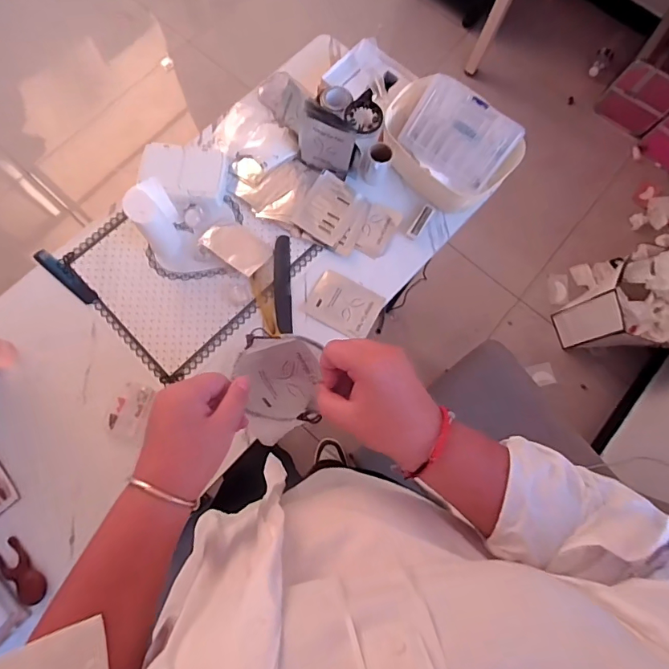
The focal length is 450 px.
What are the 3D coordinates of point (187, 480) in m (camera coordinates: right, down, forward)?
(-0.121, 0.118, 0.372)

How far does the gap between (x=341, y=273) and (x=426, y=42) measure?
1.47m

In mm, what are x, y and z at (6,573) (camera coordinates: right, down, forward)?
(-440, 317, 609)

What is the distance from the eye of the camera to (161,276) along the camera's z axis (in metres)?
0.71

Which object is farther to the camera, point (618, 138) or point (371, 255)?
point (618, 138)

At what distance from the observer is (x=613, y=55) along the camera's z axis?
1656mm

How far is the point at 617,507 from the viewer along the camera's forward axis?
390 mm

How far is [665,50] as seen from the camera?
1.43 metres

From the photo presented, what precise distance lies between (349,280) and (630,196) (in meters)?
1.56

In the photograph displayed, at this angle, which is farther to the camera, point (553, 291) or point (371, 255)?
point (553, 291)

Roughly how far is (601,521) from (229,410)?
0.32 meters

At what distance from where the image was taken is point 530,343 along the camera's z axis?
4.906 feet

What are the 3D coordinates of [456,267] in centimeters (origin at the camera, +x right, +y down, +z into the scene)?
(38.7, -22.1, 144.5)

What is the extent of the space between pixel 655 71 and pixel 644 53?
9.8 cm

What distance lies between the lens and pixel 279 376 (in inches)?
18.32

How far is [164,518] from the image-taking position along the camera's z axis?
0.37 metres

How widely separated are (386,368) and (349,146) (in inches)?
16.93

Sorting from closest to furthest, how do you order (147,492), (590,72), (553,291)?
1. (147,492)
2. (553,291)
3. (590,72)

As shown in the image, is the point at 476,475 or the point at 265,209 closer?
the point at 476,475

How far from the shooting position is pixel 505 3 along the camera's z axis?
139.4cm

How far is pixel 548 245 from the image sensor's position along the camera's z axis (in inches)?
78.32

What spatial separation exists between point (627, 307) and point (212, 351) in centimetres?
114.2

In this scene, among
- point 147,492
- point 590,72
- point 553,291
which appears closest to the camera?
point 147,492
